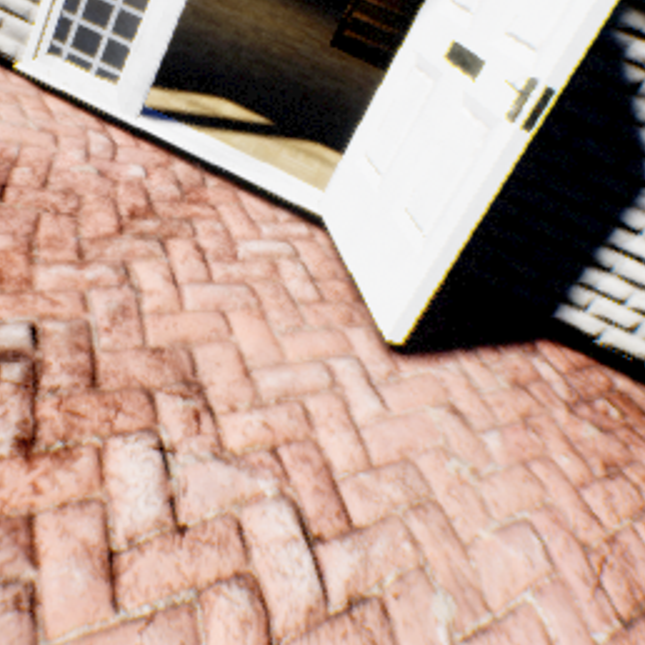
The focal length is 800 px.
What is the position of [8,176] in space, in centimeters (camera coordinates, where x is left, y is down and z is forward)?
(131, -60, 313)

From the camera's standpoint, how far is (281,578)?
2178mm

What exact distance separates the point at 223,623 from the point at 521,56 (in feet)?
7.21

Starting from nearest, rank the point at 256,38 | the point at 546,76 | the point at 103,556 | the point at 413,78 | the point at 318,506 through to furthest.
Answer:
the point at 103,556
the point at 318,506
the point at 546,76
the point at 413,78
the point at 256,38

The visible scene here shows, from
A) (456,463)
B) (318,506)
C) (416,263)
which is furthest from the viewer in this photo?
(416,263)

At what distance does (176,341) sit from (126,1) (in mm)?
4657

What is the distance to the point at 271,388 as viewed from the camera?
2.86 m

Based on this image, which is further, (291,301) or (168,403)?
(291,301)

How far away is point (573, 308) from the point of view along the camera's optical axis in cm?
447

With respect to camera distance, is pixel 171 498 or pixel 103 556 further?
pixel 171 498

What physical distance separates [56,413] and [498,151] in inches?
71.5

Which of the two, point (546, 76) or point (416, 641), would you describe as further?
point (546, 76)

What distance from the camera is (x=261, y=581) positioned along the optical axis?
84.0 inches

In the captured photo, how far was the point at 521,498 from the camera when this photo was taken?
3.13m

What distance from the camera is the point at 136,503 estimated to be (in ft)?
6.88

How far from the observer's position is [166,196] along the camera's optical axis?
3765mm

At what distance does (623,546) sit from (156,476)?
1.79 m

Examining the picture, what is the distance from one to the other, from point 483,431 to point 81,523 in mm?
1869

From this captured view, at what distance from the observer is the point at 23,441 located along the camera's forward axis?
6.70 feet

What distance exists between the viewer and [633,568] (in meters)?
3.14

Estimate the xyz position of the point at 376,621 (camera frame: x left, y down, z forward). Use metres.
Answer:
(-0.10, 0.72, 2.25)

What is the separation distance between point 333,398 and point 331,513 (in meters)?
0.60

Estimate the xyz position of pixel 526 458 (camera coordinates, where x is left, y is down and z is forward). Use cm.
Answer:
(-72, 47, 340)
